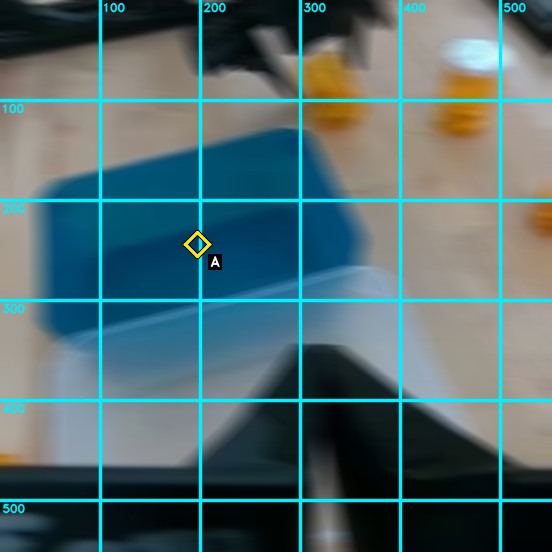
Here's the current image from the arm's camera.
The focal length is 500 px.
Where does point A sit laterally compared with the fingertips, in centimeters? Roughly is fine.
left by 6cm
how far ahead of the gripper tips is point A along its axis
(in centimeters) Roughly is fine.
27cm
